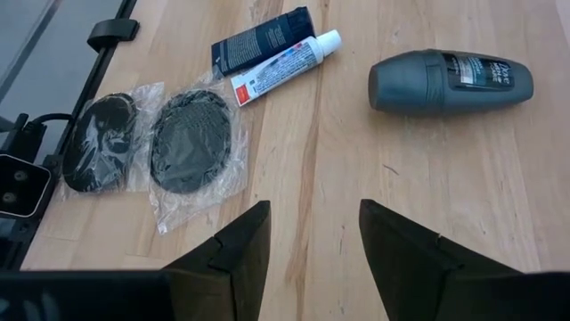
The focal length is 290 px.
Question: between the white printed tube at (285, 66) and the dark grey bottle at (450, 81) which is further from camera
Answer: The white printed tube.

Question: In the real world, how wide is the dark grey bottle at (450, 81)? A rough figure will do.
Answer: Around 4 centimetres.

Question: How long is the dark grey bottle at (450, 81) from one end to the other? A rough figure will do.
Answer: Around 11 centimetres.

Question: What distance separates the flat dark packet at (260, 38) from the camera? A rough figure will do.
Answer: Around 26 centimetres.

